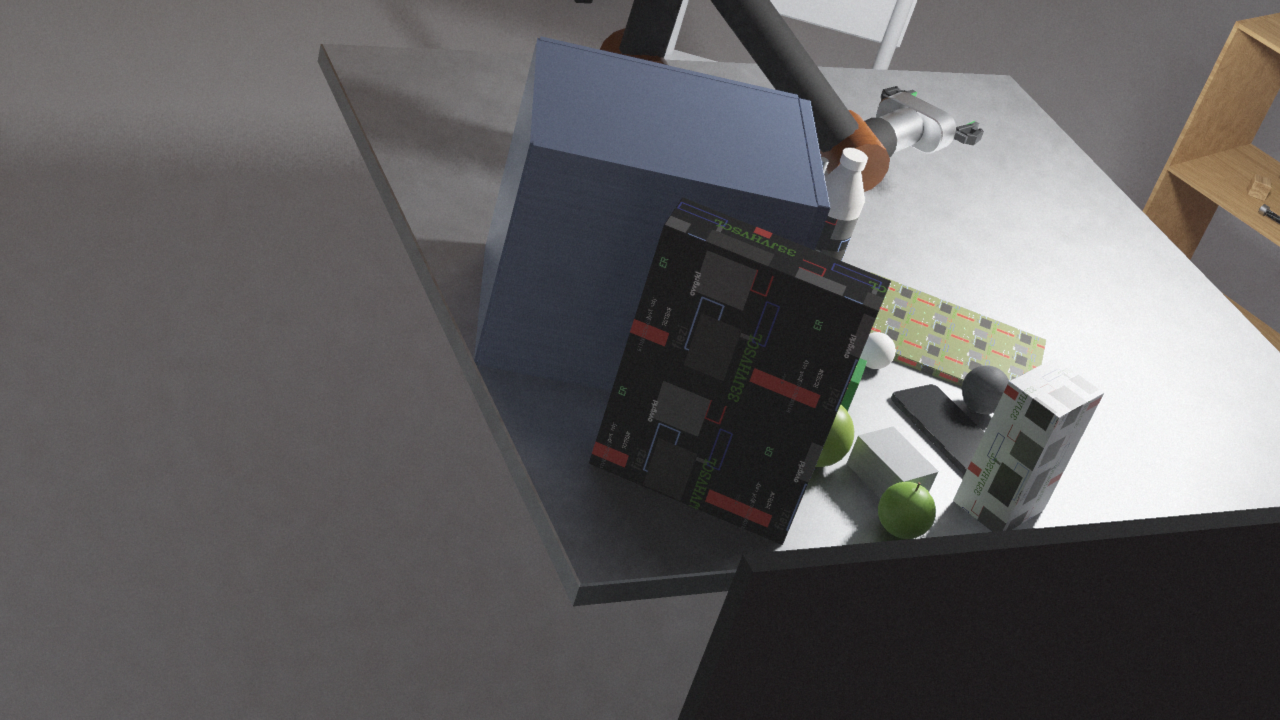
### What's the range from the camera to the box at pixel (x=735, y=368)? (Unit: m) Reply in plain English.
Around 1.75 m.

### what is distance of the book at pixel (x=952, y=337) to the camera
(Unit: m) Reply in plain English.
2.22 m or so.

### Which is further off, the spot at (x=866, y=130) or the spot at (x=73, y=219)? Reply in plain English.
The spot at (x=73, y=219), it's more distant.

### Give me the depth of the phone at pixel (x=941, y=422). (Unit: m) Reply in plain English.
It's 2.07 m away.

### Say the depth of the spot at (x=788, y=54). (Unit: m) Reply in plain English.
I'd say 2.21 m.

